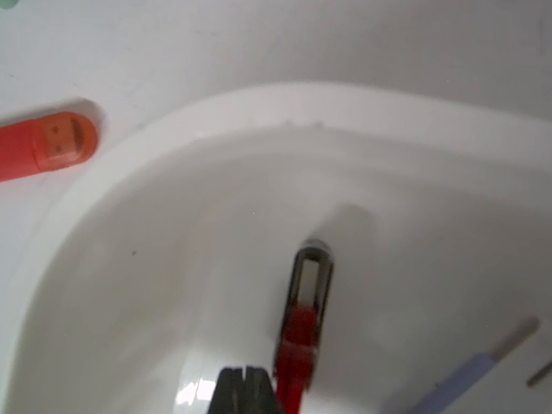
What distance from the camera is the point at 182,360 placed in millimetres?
121

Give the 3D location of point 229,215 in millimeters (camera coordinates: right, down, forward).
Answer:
(-15, 2, 115)

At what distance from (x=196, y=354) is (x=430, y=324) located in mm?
72

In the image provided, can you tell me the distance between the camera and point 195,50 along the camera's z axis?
11.1 cm

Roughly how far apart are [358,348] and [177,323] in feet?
0.188

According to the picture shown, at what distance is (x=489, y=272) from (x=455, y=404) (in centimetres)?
3.7

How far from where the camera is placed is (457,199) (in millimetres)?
109

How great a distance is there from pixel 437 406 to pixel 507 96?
8.3 cm

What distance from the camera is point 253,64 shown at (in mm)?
110

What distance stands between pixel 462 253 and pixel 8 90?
15.7 centimetres

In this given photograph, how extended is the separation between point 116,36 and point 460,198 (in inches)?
4.55

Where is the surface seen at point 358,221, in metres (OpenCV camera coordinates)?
(0.024, 0.004, 0.112)

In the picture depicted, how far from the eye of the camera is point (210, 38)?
0.110 m

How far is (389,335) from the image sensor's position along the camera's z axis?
0.376 feet

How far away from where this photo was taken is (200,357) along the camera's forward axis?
12.1 centimetres

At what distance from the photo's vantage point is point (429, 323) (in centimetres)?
11.3

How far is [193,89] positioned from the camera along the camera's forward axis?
0.368ft

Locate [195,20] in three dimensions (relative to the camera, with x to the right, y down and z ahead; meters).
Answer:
(-0.026, -0.055, 0.110)
